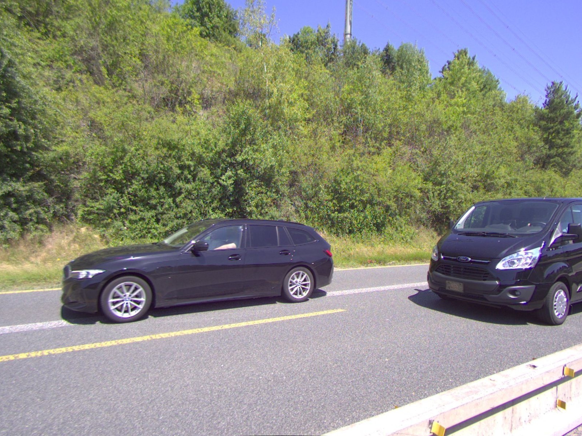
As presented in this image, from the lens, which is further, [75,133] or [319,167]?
[319,167]

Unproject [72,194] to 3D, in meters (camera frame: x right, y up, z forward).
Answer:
(-6.82, 0.72, 11.09)

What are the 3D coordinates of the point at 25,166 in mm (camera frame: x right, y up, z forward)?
(-7450, 1381, 9938)

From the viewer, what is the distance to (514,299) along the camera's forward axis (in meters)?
6.74

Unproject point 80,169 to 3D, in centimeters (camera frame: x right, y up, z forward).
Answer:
(-685, 151, 1152)

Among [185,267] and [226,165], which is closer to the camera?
[185,267]

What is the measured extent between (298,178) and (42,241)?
9521 mm

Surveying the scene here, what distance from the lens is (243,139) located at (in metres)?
13.4

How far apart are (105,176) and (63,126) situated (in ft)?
6.79

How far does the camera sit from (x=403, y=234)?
1723 cm

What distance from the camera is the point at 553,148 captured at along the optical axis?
34596mm

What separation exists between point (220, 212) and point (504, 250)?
29.1 feet

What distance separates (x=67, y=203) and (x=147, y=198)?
7.81 ft

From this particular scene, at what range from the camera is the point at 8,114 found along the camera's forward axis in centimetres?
914

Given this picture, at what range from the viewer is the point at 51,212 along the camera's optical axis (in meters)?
11.0

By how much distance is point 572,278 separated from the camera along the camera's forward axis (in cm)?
587

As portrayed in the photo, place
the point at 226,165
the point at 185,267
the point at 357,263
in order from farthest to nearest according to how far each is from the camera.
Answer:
the point at 226,165, the point at 357,263, the point at 185,267

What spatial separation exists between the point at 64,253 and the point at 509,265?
1032 centimetres

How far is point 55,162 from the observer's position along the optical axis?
10809mm

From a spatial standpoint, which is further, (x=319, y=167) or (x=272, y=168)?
(x=319, y=167)

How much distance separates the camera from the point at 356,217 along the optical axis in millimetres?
16129

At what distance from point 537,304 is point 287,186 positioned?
11.4 m

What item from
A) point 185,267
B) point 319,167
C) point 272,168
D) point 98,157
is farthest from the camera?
point 319,167
